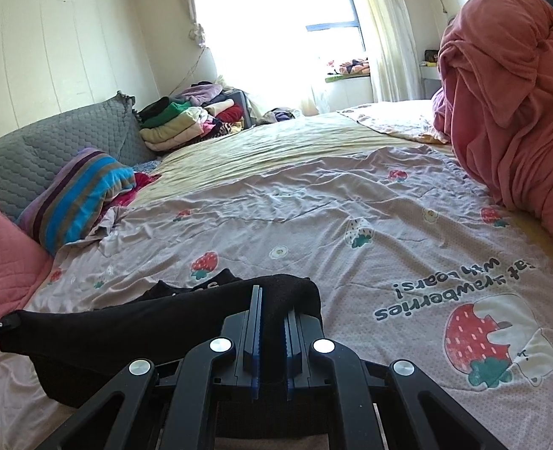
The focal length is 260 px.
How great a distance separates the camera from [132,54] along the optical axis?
1957mm

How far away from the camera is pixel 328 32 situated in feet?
7.86

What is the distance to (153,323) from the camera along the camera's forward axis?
155 millimetres

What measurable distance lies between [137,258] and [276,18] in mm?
2822

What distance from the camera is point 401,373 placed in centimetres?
6.1

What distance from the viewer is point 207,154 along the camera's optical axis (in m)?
1.34

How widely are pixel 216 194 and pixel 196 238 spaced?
206mm

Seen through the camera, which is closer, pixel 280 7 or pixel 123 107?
pixel 123 107

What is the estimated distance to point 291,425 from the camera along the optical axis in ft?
0.63

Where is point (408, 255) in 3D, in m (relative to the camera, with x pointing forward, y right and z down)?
(0.354, 0.199, 0.044)

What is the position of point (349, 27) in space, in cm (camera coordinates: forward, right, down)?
(237.7, 89.3, -237.3)

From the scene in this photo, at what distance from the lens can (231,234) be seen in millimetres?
554

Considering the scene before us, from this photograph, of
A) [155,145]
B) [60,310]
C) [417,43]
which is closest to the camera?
[60,310]

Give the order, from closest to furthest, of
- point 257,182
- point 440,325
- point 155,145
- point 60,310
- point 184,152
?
point 440,325
point 60,310
point 257,182
point 184,152
point 155,145

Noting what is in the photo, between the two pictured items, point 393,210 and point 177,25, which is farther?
point 177,25

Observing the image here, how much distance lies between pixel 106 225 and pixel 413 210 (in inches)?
34.17

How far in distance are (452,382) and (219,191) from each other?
0.71m

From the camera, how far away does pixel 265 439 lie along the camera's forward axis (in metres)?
0.18

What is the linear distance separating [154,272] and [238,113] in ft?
6.94

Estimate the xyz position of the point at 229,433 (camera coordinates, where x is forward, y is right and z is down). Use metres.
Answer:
(0.194, -0.046, 0.207)

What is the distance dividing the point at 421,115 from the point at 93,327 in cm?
139.5

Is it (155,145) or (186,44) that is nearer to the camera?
(155,145)

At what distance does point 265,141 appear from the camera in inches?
48.89
